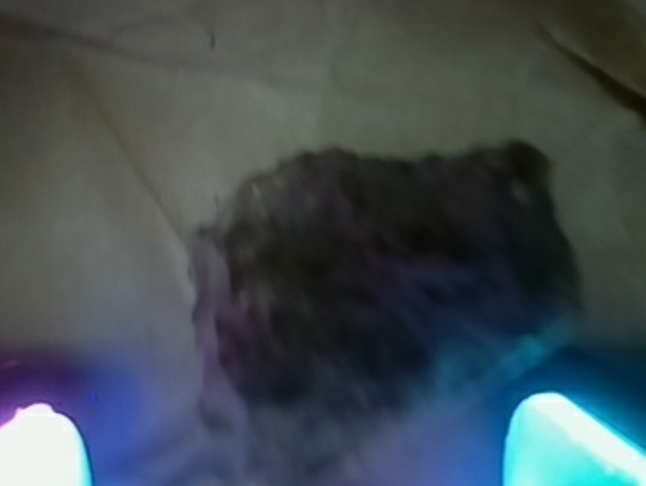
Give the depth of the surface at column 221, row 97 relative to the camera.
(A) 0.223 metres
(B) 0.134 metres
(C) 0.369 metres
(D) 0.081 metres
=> (D) 0.081 metres
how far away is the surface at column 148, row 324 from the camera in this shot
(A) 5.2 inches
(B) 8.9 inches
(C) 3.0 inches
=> (C) 3.0 inches
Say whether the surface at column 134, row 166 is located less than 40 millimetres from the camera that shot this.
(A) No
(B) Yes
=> (A) No
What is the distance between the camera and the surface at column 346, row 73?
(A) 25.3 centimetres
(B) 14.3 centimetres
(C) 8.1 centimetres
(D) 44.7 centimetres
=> (C) 8.1 centimetres
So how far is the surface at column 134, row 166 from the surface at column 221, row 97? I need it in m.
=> 0.016 metres.
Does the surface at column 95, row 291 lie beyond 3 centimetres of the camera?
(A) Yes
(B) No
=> (A) Yes
